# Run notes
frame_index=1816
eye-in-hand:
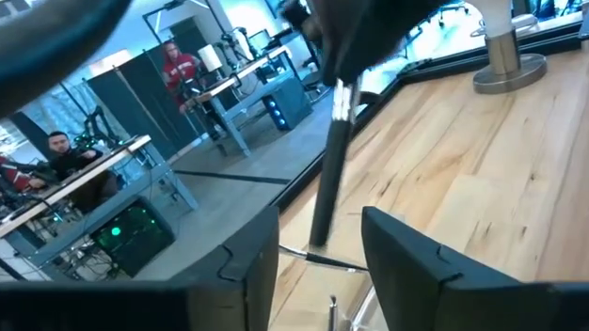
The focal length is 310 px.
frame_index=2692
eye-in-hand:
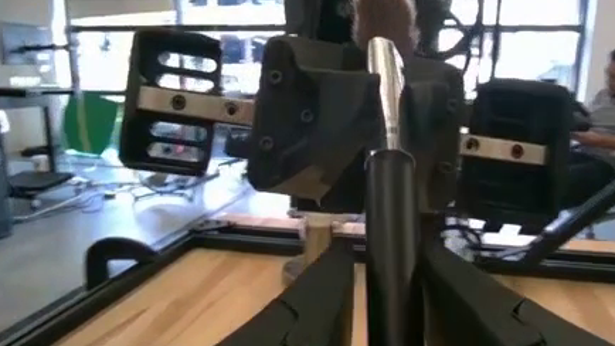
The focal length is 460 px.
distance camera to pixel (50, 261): 2.93 metres.
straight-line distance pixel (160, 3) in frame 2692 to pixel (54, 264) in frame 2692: 2.68 metres.
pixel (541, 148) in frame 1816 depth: 0.34 metres.
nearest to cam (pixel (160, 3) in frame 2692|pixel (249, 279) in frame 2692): Pixel (249, 279) in frame 2692.
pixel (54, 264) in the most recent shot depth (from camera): 2.91 metres.
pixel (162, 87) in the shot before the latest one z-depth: 4.08 metres.
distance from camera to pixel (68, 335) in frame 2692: 0.50 metres.
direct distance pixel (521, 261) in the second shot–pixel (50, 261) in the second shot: 3.01 metres.
